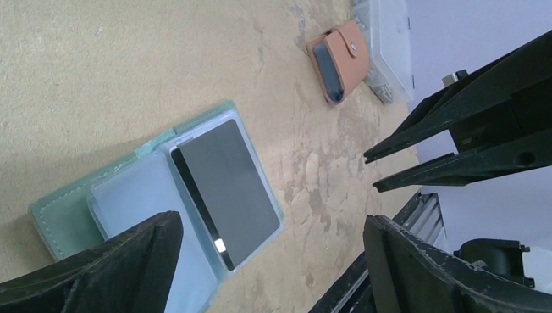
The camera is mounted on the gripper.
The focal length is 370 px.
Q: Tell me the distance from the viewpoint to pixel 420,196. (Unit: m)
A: 0.671 m
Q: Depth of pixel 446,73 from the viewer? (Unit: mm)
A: 678 mm
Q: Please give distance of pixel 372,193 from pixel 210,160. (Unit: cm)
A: 31.1 cm
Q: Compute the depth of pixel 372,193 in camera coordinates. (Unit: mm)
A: 487 mm
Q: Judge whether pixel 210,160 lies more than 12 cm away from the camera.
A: yes
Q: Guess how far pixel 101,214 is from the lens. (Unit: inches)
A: 6.2 in
